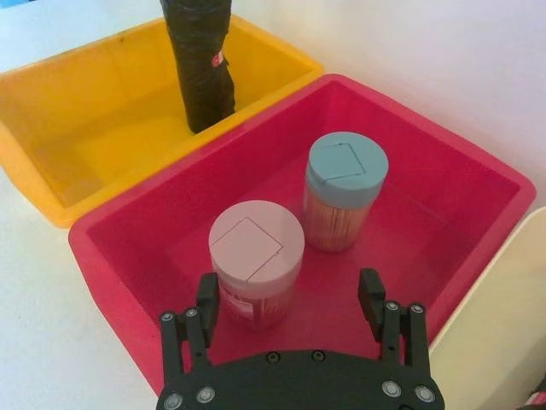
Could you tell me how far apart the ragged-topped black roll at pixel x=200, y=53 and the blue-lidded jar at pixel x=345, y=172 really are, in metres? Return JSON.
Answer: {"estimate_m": 0.147}
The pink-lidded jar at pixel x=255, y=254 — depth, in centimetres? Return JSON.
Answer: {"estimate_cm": 16.8}
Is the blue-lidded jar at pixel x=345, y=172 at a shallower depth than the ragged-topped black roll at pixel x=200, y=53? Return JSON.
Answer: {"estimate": true}
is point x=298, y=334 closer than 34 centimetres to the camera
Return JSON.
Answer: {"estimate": true}
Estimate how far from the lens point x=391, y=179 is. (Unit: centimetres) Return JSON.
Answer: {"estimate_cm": 29.7}
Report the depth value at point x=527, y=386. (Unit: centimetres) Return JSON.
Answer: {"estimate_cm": 20.9}
